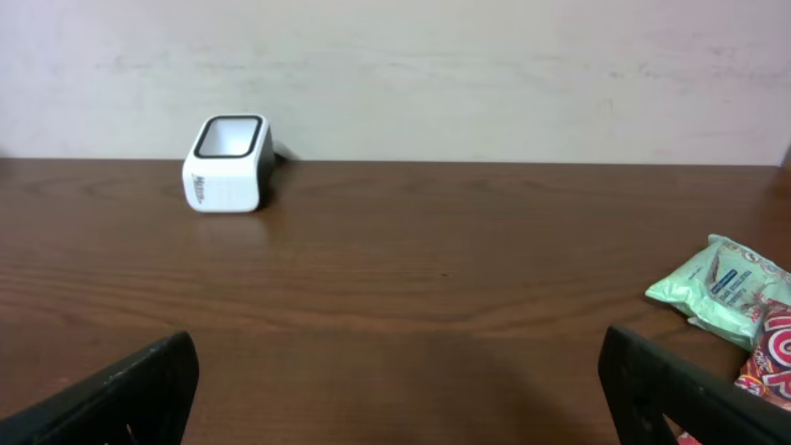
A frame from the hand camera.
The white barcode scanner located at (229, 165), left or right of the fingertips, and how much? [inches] 7.4 in to the left
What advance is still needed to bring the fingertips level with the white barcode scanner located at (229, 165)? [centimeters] about 36.8 cm
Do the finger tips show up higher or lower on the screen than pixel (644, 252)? lower
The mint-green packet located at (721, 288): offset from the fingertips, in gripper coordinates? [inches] 10.7 in to the right, 4.6 in down, 8.2 in forward
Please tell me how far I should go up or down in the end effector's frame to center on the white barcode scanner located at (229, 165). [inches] 2.4 in down
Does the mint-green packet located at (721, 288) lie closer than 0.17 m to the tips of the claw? no
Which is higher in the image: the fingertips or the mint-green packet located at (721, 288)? the mint-green packet located at (721, 288)
